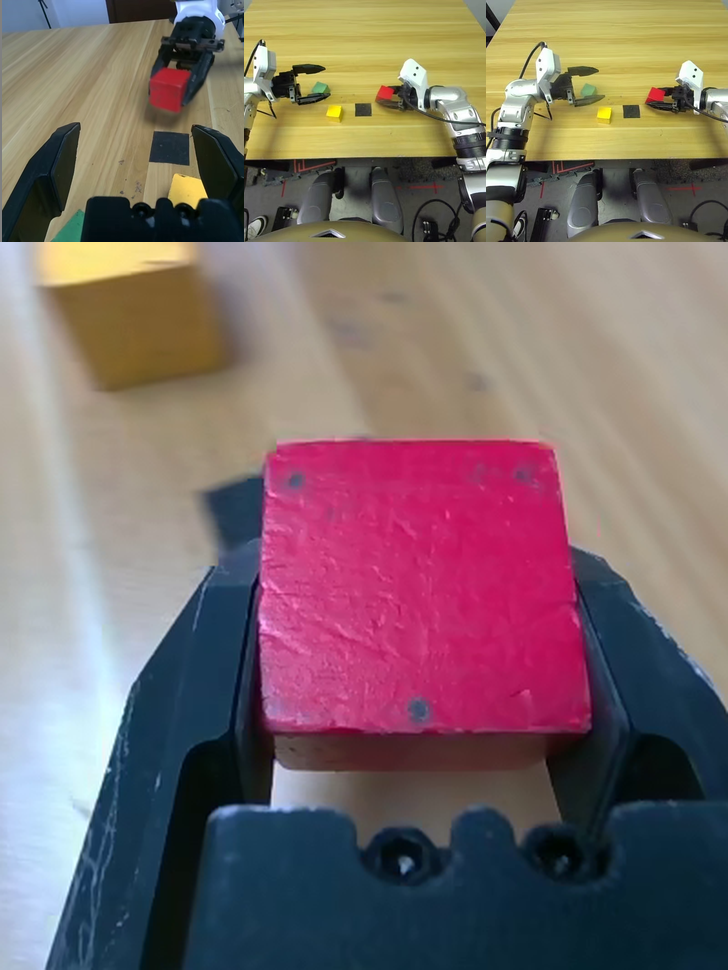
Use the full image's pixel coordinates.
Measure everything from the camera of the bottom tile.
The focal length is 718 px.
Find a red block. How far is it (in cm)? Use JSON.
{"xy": [428, 594], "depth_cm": 9.0}
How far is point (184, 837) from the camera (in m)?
0.07
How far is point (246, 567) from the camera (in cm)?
10.3
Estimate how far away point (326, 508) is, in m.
0.10
